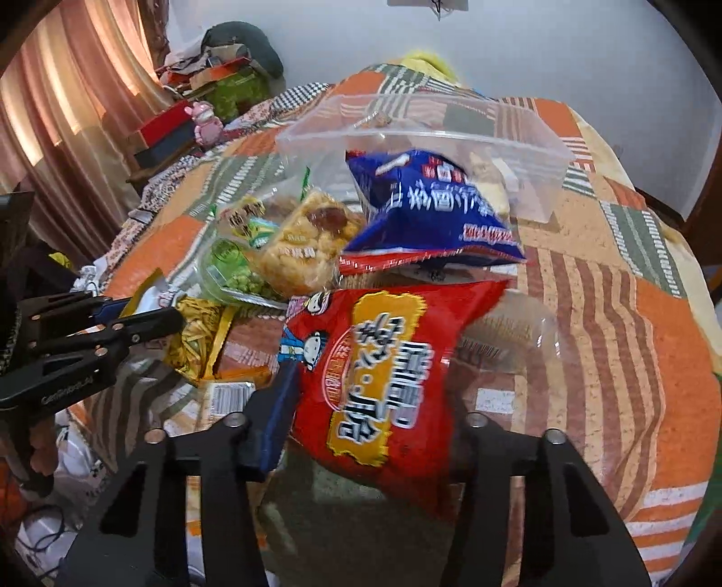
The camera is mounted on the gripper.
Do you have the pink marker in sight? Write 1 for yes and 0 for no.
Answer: 0
Give a pixel on the red noodle-snack bag, and its distance along the optical axis in cm. Don't guess: give null if it isn't shown.
Answer: column 379, row 375, 8.7 centimeters
